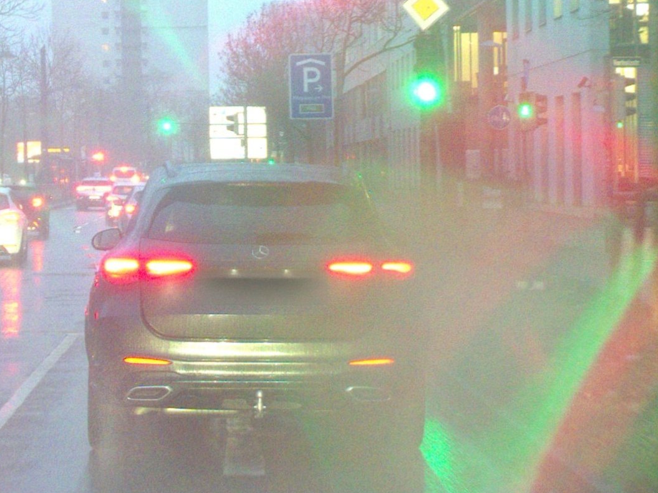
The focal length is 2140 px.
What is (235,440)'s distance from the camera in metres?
10.7

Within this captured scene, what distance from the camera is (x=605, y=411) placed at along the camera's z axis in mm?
11604

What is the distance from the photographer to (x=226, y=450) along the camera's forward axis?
10734 millimetres

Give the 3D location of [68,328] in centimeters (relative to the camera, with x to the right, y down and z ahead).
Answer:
(-130, 41, 1064)

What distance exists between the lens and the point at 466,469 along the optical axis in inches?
422

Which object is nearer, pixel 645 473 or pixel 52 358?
pixel 645 473

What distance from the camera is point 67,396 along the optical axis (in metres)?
10.6

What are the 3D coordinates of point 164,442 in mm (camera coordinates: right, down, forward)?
(-821, 975, 10683)

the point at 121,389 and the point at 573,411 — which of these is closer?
the point at 121,389

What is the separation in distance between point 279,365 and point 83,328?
0.99m

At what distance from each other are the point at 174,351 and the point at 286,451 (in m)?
0.75

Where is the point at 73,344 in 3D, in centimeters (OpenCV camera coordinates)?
(-128, 49, 1069)

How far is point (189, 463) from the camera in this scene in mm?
10656

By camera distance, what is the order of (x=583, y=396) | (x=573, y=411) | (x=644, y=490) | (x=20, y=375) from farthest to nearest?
(x=583, y=396)
(x=573, y=411)
(x=20, y=375)
(x=644, y=490)

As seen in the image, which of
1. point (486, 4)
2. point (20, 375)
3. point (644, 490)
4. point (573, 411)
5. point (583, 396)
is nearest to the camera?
point (644, 490)

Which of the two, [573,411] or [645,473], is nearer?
[645,473]

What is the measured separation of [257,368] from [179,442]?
537mm

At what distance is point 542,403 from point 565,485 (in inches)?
94.3

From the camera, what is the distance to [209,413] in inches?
422

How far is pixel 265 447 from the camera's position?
35.1ft

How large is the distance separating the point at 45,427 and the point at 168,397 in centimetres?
62

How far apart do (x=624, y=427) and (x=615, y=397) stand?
1053mm

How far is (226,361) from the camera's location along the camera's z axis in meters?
10.7
